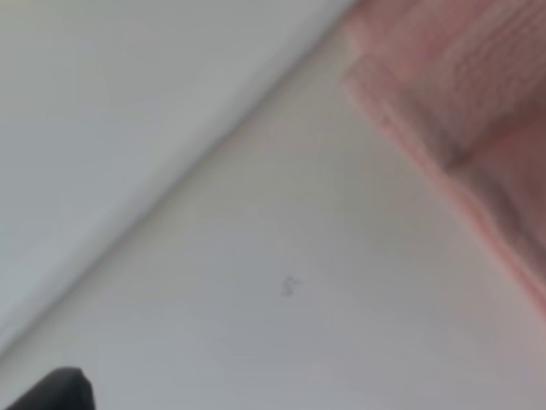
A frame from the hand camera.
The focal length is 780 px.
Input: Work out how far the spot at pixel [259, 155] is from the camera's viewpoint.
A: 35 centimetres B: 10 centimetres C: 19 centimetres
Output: C
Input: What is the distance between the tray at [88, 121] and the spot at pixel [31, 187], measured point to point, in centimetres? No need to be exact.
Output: 2 centimetres
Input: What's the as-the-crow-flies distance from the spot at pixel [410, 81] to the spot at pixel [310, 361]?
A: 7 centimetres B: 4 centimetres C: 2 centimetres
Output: A
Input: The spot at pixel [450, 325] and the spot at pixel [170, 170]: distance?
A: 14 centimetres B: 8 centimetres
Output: B
